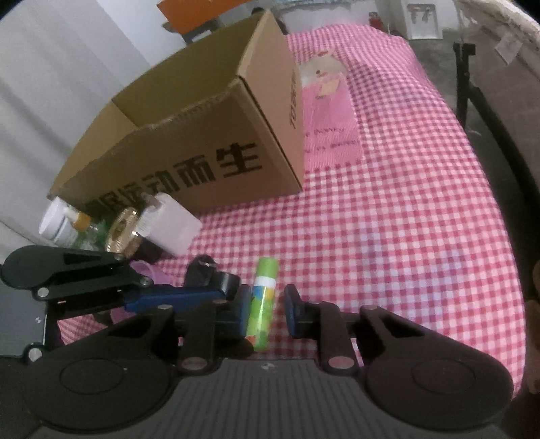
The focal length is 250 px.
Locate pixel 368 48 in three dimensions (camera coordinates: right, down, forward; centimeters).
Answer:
(14.2, -25.6, 26.7)

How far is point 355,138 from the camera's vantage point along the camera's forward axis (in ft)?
0.676

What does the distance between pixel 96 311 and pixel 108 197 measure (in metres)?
0.154

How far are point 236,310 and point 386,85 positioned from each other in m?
0.263

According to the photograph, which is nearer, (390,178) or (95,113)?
(390,178)

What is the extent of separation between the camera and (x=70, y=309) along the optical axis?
0.313 feet

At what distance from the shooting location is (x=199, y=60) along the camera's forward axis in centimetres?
27.9

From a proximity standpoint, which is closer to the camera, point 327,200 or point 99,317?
point 327,200

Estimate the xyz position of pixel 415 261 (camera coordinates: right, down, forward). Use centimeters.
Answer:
(9.5, 2.1, 14.1)

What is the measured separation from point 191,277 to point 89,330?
0.188 metres

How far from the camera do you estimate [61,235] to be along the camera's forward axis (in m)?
0.209

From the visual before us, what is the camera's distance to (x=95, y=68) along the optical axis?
93.3cm

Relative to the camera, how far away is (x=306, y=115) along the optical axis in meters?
0.250

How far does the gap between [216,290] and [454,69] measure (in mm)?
1412

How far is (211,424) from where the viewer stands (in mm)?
36

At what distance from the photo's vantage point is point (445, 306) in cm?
12.0

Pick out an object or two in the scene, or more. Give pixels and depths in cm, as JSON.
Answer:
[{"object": "green glue stick", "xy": [262, 297], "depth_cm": 15.2}, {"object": "cardboard box", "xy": [202, 161], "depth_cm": 17.4}, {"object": "bench", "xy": [405, 236], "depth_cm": 15.2}, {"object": "black tube", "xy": [215, 280], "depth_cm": 17.2}]

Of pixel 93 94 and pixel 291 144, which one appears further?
pixel 93 94
